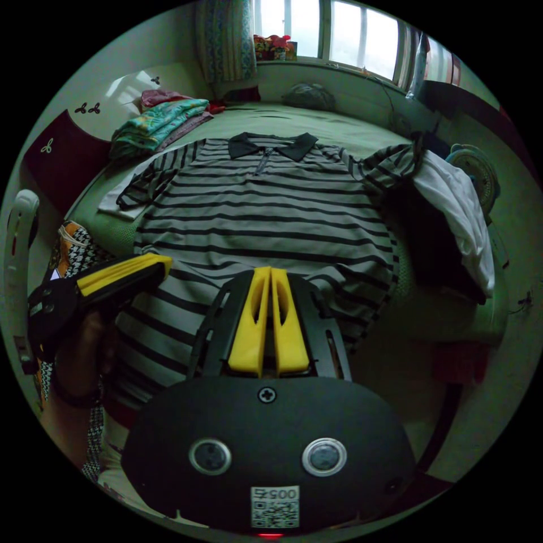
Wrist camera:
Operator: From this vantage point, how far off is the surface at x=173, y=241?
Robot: 24.8 centimeters
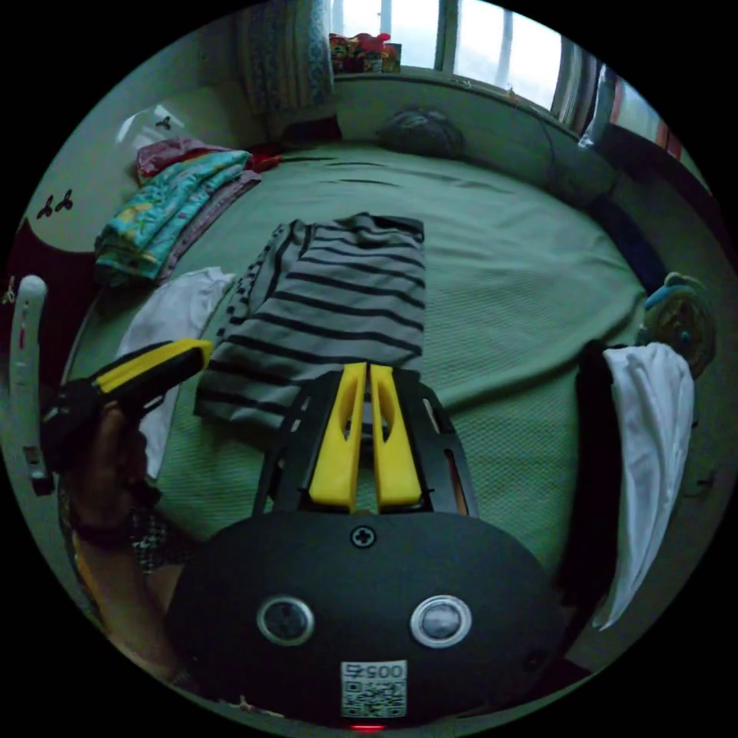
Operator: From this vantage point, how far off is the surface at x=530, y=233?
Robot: 37.3 centimeters
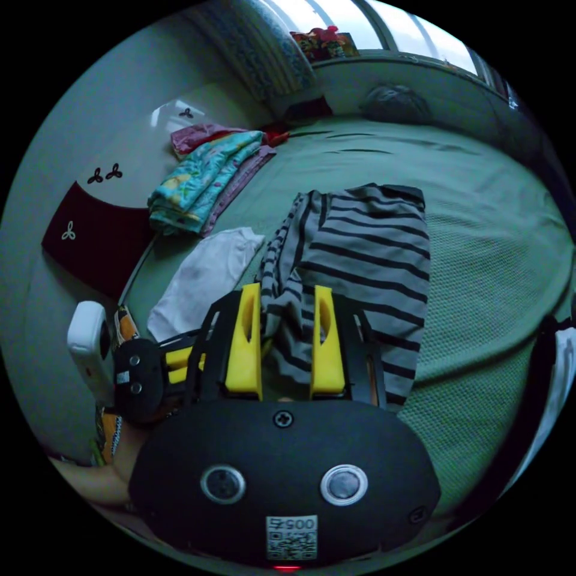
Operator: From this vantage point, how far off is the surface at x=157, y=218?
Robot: 41.6 centimeters
